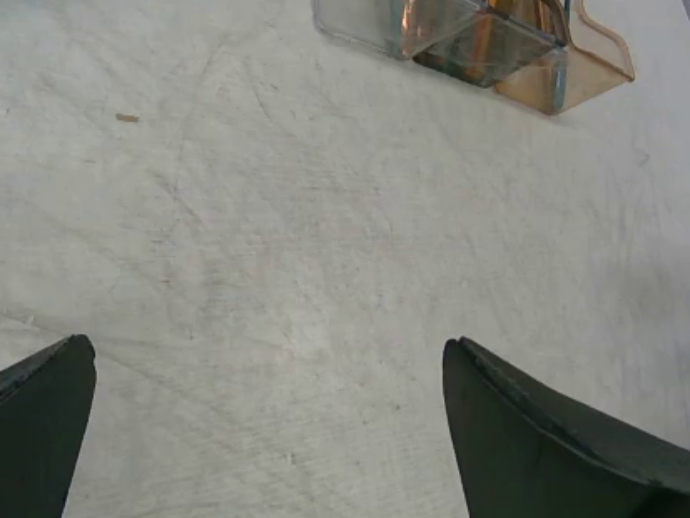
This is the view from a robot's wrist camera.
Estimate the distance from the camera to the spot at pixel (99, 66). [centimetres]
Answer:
29.2 centimetres.
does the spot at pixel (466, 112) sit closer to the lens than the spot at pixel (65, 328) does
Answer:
Nope.
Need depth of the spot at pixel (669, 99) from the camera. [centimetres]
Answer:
68.5 centimetres.
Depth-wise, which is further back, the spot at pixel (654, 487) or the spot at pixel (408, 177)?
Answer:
The spot at pixel (408, 177).
